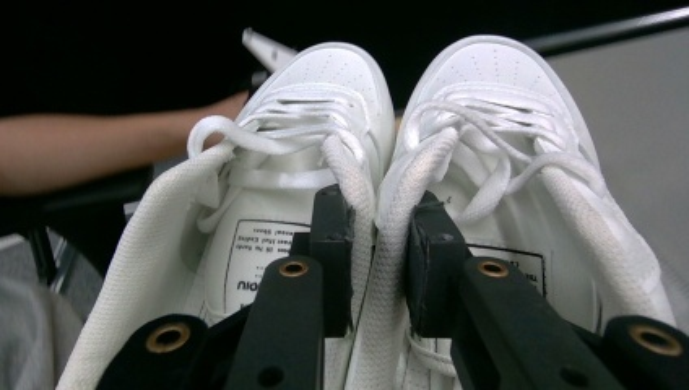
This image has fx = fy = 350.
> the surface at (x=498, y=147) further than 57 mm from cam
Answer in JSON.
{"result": true}
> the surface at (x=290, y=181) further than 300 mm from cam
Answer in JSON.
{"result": false}
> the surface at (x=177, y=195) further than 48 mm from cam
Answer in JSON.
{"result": true}
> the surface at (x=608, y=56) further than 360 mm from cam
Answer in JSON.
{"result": true}
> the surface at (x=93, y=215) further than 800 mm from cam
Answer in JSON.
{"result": false}
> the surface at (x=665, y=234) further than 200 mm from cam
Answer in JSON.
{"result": true}
